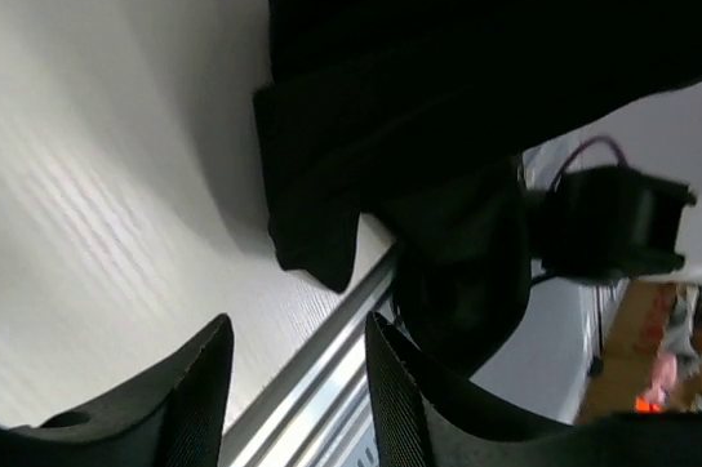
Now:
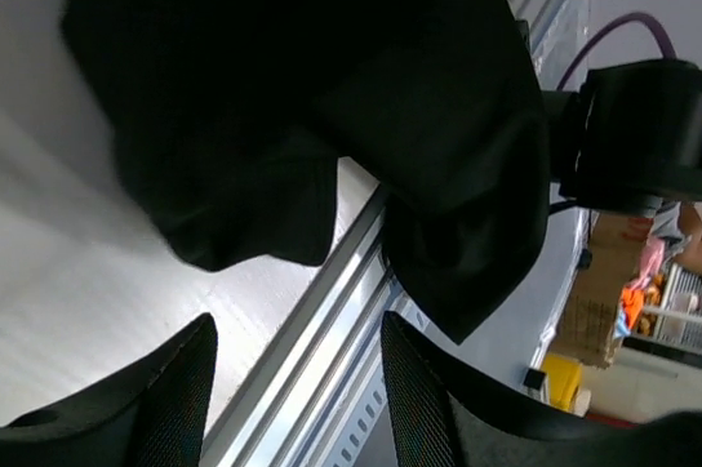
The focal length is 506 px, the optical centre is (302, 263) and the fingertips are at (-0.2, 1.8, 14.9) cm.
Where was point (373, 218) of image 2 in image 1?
[387, 271]
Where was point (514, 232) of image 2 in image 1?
[500, 292]
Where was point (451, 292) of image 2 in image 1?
[446, 334]
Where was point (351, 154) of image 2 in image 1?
[375, 211]
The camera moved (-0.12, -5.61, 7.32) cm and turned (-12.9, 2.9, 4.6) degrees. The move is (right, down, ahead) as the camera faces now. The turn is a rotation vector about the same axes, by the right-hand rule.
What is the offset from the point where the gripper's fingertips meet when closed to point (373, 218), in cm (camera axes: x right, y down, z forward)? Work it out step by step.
In image 1: (387, 271)
Lens distortion: small
Corrected for the turn = (387, 271) rotated by (12.9, -2.9, -4.6) degrees = (358, 150)
Disparity in y = 150 − 218 = -68 px
Pixels from centre = 150 − 263 = -113 px
Depth = (focal length × move down − pixels from centre × move ahead) ÷ disparity = (506 × (-5.61) − (-113) × 7.32) ÷ (-68) = (-2838.66 − (-827.16)) ÷ (-68) = -2011.5 ÷ (-68) = 29.6 cm
Right of the camera = (x − centre x) × depth ÷ focal length = (373 − 302) × 29.6 ÷ 506 = 4.2 cm
Down from the camera = (y − centre y) × depth ÷ focal length = (218 − 263) × 29.6 ÷ 506 = -2.6 cm
Offset = (right, down, depth) − fingertips = (4.2, -2.6, 29.6) − (-0.2, 1.8, 14.9) = (4.4, -4.4, 14.7) cm
Between the fingers? no
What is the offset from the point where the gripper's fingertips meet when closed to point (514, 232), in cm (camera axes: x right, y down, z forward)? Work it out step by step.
In image 1: (500, 292)
Lens distortion: small
Corrected for the turn = (500, 292) rotated by (12.9, -2.9, -4.6) degrees = (471, 163)
Disparity in y = 163 − 232 = -69 px
Pixels from centre = 163 − 263 = -100 px
Depth = (focal length × move down − pixels from centre × move ahead) ÷ disparity = (506 × (-5.61) − (-100) × 7.32) ÷ (-69) = (-2838.66 − (-732)) ÷ (-69) = -2106.66 ÷ (-69) = 30.5 cm
Right of the camera = (x − centre x) × depth ÷ focal length = (514 − 302) × 30.5 ÷ 506 = 12.8 cm
Down from the camera = (y − centre y) × depth ÷ focal length = (232 − 263) × 30.5 ÷ 506 = -1.9 cm
Offset = (right, down, depth) − fingertips = (12.8, -1.9, 30.5) − (-0.2, 1.8, 14.9) = (13.0, -3.7, 15.6) cm
Between the fingers? no
